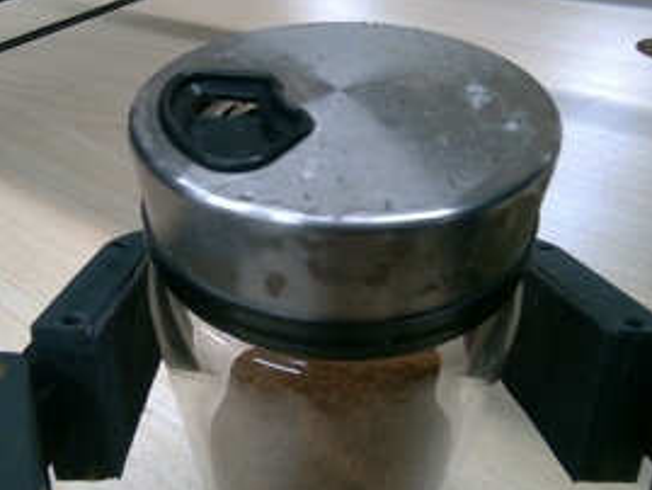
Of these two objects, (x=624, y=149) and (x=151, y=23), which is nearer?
(x=624, y=149)

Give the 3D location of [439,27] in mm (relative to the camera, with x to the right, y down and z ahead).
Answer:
(85, -164, 400)

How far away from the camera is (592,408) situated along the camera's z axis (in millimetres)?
73

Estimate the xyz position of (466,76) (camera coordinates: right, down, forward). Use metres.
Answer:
(0.016, -0.019, 0.061)

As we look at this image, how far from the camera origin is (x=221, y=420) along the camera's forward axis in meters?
0.07

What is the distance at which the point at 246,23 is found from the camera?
0.42 m

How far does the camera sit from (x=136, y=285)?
76mm

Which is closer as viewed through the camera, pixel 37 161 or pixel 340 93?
pixel 340 93

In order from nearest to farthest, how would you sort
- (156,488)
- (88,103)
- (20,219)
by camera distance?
(156,488) < (20,219) < (88,103)

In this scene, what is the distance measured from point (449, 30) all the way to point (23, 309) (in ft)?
1.14

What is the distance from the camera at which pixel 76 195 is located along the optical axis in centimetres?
23.5

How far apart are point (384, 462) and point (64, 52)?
402mm

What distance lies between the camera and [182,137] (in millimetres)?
51

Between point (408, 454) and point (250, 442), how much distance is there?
21 millimetres

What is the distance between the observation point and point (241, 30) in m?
0.40

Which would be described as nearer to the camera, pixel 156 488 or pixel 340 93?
pixel 340 93

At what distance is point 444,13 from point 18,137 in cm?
33.0

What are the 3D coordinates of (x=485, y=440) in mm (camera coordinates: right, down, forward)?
(43, 53, 150)

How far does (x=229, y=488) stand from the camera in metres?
0.08

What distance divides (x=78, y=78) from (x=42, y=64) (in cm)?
4.6

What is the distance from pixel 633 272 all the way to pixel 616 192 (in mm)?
53

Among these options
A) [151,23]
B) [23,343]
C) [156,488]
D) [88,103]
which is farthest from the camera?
[151,23]

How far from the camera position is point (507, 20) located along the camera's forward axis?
1.356 ft
